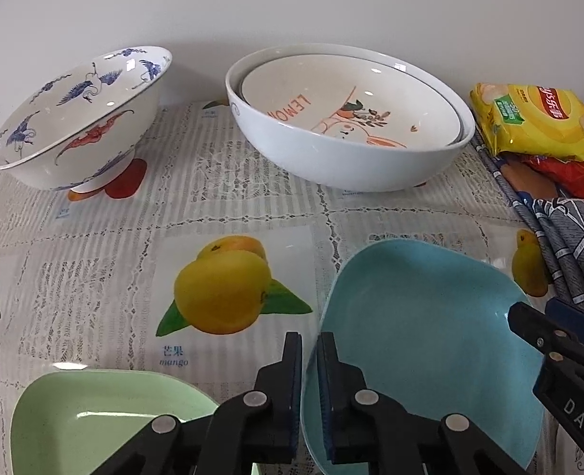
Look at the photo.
Operator: What distance is the fruit-print tablecloth at (236, 216) from the camera at?
Robot: 199mm
Operator: What distance is the blue plate at (427, 341) from the camera at?
Robot: 147mm
Operator: What distance is the spot at pixel (505, 106) from the camera at?
Robot: 233mm
Operator: What distance is the spot at pixel (167, 408) from the camera at?
Robot: 111mm
Operator: What distance is the spot at pixel (169, 409) from the camera at?
Robot: 111mm
Operator: What distance is the spot at pixel (338, 226) from the camera at?
Robot: 195mm
Operator: Based on this photo, what's the distance between the blue plate at (427, 341) and the fruit-print tablecloth at (236, 216)?
Robot: 146mm
